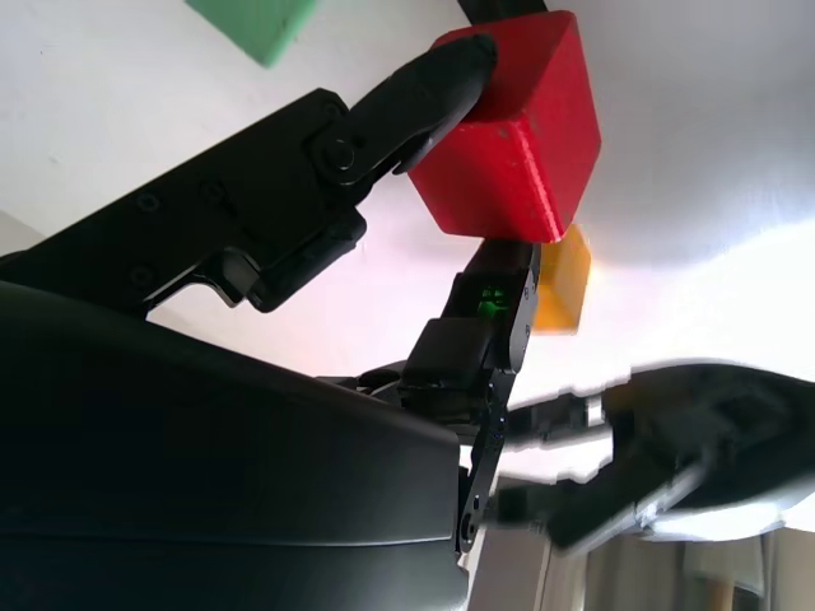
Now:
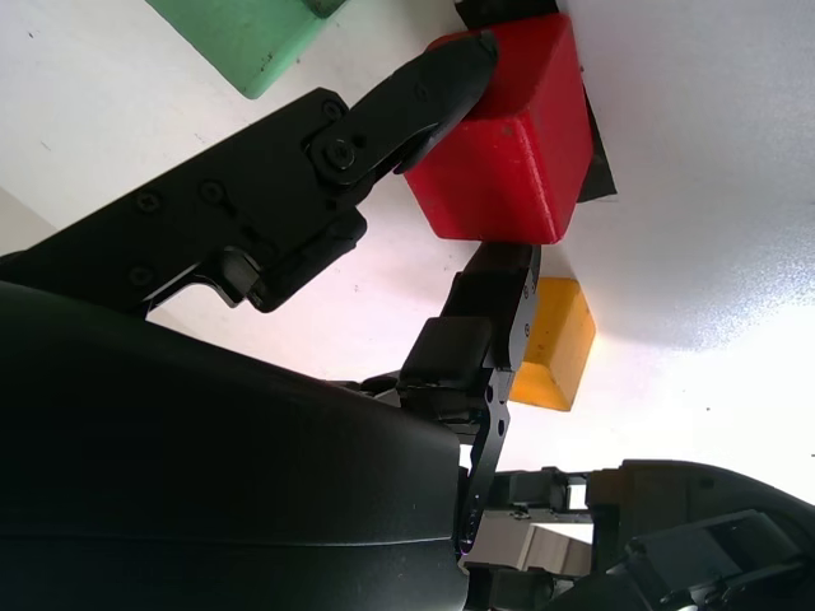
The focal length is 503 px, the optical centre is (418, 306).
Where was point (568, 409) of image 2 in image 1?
[575, 330]
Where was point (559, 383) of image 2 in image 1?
[564, 303]
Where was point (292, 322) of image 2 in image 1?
[307, 302]
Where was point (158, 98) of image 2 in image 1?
[171, 93]
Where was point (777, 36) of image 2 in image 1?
out of view
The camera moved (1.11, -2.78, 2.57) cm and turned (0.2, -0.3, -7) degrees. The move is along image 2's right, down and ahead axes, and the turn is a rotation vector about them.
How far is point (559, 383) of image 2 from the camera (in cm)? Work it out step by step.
In image 1: (564, 303)
Lens distortion: small
Corrected for the turn = (564, 303) rotated by (-0.2, 0.3, 7) degrees = (566, 323)
Shift in y = 323 - 383 = -60 px
Pixels from centre = 323 - 306 = 17 px
Depth = (focal length * move down - pixels from centre * move ahead) / shift = (503 * (-2.78) - 17 * 2.57) / (-60) = (-1398.34 - 43.69) / (-60) = -1442.03 / (-60) = 24.0 cm
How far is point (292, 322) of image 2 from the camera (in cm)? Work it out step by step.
In image 1: (307, 302)
Lens distortion: small
Corrected for the turn = (307, 302) rotated by (-0.2, 0.3, 7) degrees = (311, 290)
Shift in y = 290 - 322 = -32 px
Pixels from centre = 290 - 306 = -16 px
Depth = (focal length * move down - pixels from centre * move ahead) / shift = (503 * (-2.78) - (-16) * 2.57) / (-32) = (-1398.34 - (-41.12)) / (-32) = -1357.22 / (-32) = 42.4 cm
